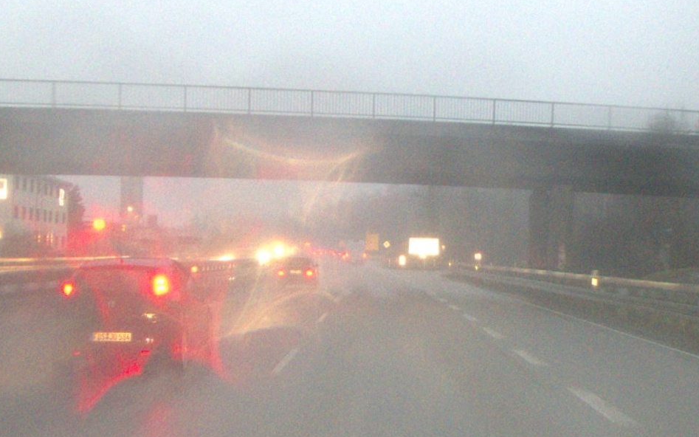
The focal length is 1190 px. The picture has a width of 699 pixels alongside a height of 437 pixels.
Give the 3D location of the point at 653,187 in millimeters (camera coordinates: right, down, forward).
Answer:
(14874, -1458, 57608)

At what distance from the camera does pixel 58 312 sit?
44.8ft

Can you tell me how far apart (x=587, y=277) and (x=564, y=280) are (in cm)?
72

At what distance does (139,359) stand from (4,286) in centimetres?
166

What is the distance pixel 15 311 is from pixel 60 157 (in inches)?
1415

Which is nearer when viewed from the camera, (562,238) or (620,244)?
(620,244)

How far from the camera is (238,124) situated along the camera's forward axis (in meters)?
46.7

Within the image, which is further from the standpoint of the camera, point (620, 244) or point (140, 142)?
point (140, 142)

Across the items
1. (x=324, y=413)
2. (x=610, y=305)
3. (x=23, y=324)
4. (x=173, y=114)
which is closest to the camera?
(x=324, y=413)

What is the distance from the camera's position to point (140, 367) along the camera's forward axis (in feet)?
44.6

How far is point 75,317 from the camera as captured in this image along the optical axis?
1365cm

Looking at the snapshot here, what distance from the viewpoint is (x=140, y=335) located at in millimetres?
13739

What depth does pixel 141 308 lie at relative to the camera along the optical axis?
13.7m

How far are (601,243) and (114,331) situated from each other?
23.7 meters

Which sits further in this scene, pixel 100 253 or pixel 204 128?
pixel 204 128

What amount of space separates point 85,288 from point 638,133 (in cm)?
3834

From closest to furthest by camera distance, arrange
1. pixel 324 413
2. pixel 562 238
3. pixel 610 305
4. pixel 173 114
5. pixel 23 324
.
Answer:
pixel 324 413 → pixel 23 324 → pixel 610 305 → pixel 173 114 → pixel 562 238

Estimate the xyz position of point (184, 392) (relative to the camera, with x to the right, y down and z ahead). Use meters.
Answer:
(-1.84, 1.85, 13.38)

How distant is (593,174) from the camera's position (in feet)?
167

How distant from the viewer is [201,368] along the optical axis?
539 inches

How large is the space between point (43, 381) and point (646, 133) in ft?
127

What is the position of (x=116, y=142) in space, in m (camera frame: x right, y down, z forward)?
(-9.30, -2.90, 48.42)

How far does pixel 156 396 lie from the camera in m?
13.5
